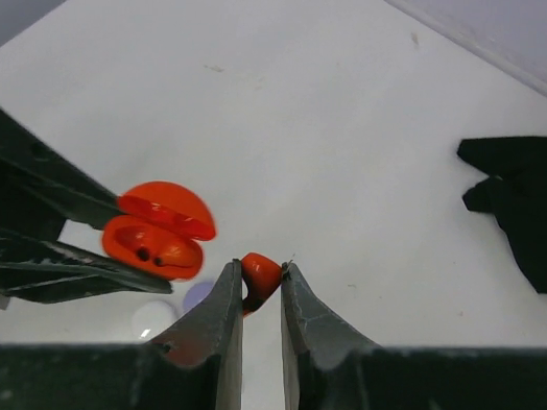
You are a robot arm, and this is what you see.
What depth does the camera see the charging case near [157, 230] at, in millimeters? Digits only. 189
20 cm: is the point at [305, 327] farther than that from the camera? nope
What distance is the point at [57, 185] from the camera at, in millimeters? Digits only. 183
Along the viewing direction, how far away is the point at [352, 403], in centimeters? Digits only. 4.1
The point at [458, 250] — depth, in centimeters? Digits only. 48.2
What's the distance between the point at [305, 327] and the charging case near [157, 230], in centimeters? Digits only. 12.1
